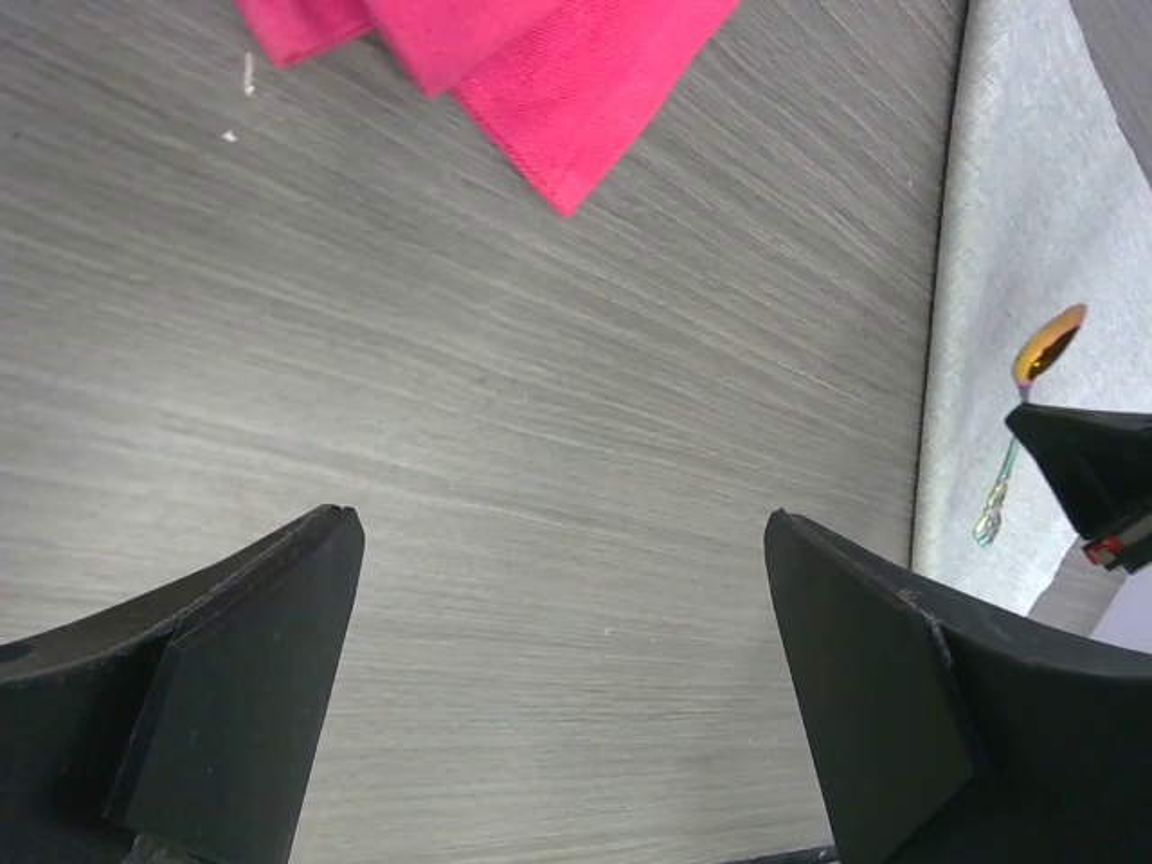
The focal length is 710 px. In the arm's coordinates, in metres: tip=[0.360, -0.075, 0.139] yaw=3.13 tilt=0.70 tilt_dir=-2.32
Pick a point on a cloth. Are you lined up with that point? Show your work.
Cloth: pixel (1046, 229)
Spot straight below the gripper: (390, 372)
Error right in the image ≈ 0.385 m
Error up in the image ≈ 0.033 m
Image right, in the arm's axes = (cos(yaw), sin(yaw)) = (cos(3.13), sin(3.13)) = (-1.000, 0.012)
Image up, in the arm's axes = (-sin(yaw), cos(yaw)) = (-0.012, -1.000)
Move = error right * image right + error up * image up = 0.385 * (-1.000, 0.012) + 0.033 * (-0.012, -1.000) = (-0.385, -0.028) m
Target = tip + move = (0.360, -0.075) + (-0.385, -0.028) = (-0.025, -0.103) m
Length of the move = sqrt((-0.385)^2 + (-0.028)^2) = 0.386 m
Lined up (within 0.02 m)? 0.386 >= 0.02, so no
